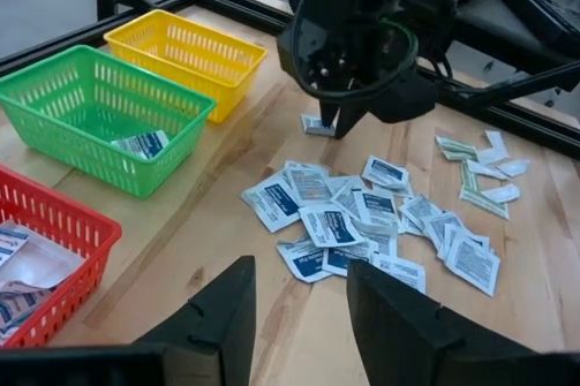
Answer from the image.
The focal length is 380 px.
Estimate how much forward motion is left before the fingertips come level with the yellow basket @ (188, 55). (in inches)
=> Approx. 16.6 inches
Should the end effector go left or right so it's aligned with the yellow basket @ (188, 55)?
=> Left
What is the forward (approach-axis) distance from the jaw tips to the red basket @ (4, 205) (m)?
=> Approx. 0.141 meters
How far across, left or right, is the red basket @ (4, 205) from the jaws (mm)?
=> Left: 194 millimeters
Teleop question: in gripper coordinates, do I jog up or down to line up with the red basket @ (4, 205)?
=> Down
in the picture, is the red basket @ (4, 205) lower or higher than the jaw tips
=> Higher
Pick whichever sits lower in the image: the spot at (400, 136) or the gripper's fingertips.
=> The gripper's fingertips
